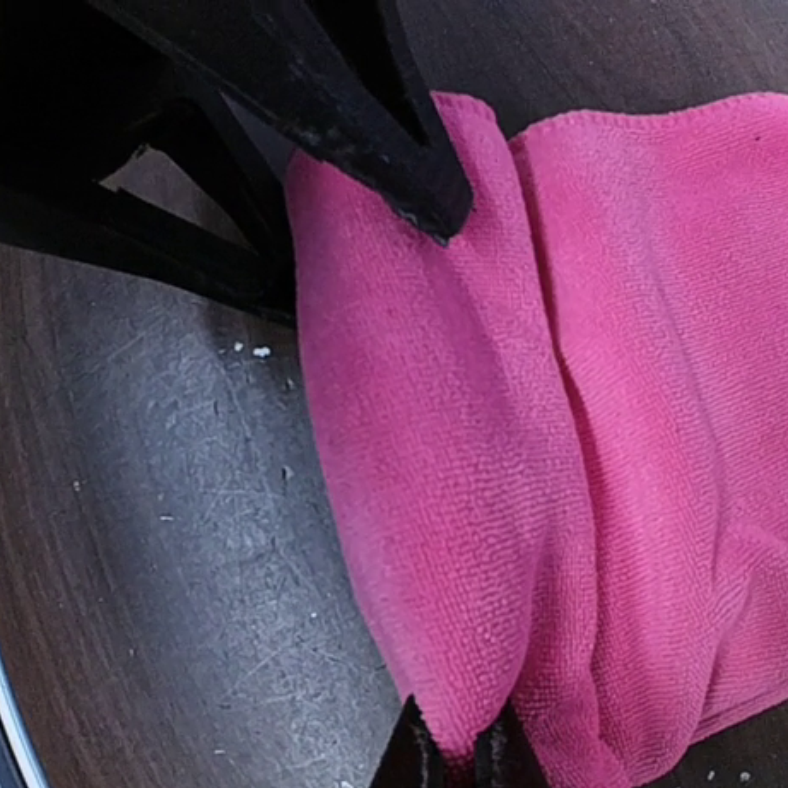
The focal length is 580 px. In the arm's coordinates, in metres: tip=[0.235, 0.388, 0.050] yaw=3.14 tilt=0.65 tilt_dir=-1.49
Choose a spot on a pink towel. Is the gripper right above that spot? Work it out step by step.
Pink towel: pixel (653, 435)
Where the gripper would land: (460, 717)
Offset right in the picture: about 0.040 m
Offset up in the picture: about 0.052 m
Picture right, in the arm's axes = (cos(yaw), sin(yaw)) = (cos(3.14), sin(3.14)) = (-1.000, 0.002)
Picture up, in the arm's axes = (-sin(yaw), cos(yaw)) = (-0.002, -1.000)
Move = offset right * picture right + offset up * picture up = 0.040 * (-1.000, 0.002) + 0.052 * (-0.002, -1.000) = (-0.040, -0.052) m
New position = tip + move = (0.235, 0.388) + (-0.040, -0.052) = (0.195, 0.336) m
Distance to move = sqrt((-0.040)^2 + (-0.052)^2) = 0.066 m
Lined up (within 0.02 m)? 0.066 >= 0.02, so no
